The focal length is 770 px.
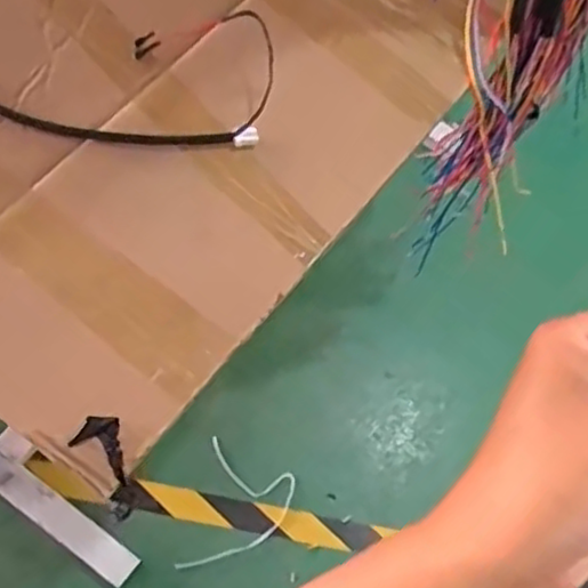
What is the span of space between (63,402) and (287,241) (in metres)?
0.202

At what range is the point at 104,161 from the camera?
60.5cm

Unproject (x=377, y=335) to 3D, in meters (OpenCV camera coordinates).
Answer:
(0.124, 0.062, 1.157)

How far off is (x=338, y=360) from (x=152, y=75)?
2.026 ft

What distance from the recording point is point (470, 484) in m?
0.271

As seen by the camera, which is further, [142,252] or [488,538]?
[142,252]

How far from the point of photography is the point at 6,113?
1.956 feet

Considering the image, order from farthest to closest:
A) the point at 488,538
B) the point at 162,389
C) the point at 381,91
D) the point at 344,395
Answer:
the point at 344,395 > the point at 381,91 > the point at 162,389 > the point at 488,538

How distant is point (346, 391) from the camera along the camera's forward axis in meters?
1.158

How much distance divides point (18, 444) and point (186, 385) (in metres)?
0.604

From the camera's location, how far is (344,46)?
0.671m

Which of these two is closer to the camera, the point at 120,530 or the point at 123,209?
the point at 123,209

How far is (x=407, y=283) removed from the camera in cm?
115.0

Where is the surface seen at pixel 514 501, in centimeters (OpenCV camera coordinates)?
(7.3, 6.9, 25.7)

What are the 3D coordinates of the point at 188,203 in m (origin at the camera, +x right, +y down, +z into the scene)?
(-0.081, -0.069, 0.597)

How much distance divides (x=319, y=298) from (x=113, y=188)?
583 millimetres

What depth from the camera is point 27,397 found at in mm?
525

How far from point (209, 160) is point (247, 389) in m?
0.577

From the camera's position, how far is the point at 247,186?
0.606 m

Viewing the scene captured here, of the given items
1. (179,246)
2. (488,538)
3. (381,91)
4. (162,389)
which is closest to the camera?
(488,538)

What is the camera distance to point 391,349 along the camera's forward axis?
1157mm

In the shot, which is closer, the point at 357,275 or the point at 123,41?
the point at 123,41

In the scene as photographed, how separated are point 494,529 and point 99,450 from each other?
1.055 ft
